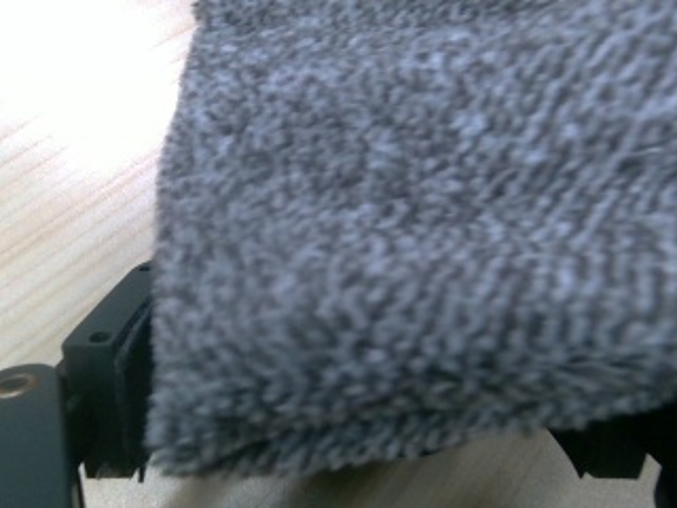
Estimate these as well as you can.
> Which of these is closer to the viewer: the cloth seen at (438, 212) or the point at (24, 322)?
the cloth seen at (438, 212)
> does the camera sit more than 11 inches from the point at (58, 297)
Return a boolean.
false
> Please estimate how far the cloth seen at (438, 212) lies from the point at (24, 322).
approximately 4 inches
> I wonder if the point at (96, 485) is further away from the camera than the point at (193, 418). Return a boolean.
true
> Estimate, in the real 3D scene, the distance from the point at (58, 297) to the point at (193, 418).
approximately 3 inches
